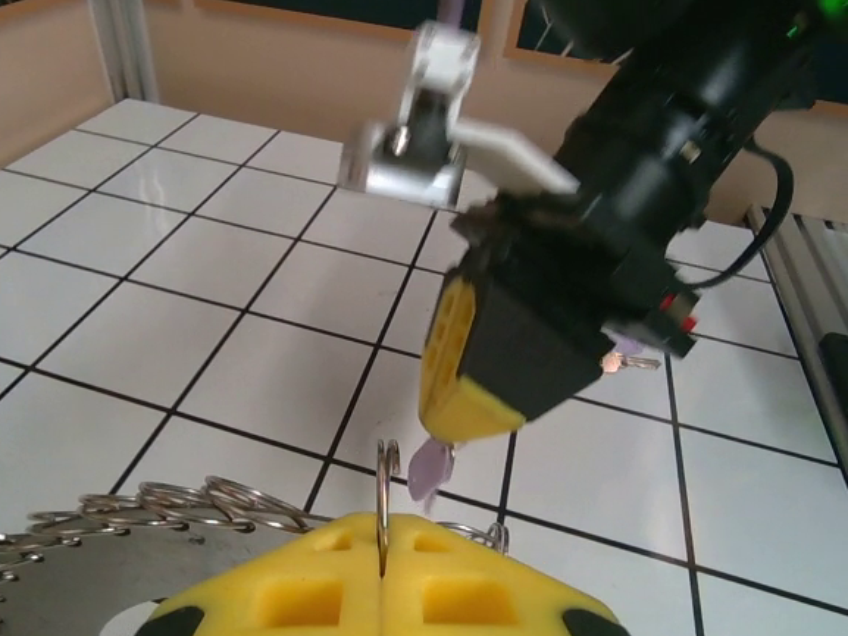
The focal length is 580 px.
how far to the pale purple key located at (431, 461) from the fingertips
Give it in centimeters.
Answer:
Roughly 18.0 centimeters
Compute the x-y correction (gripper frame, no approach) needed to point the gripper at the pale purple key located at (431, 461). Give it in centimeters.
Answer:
2.4 centimeters to the right; 10.2 centimeters down
